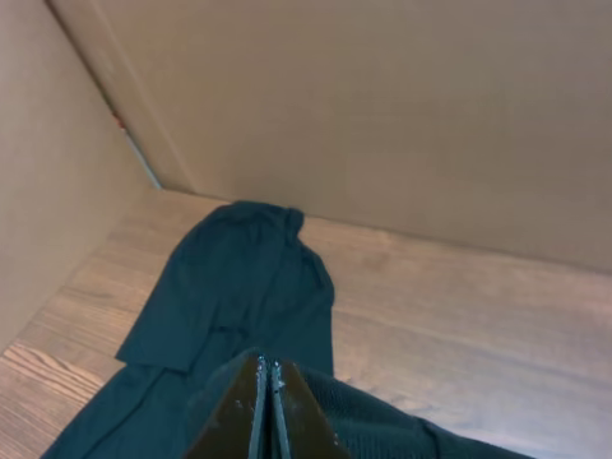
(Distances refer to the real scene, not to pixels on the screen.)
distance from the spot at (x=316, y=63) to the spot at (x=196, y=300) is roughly 365 millimetres
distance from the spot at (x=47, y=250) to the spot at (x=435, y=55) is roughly 623 millimetres
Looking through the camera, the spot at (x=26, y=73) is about 550 millimetres away.
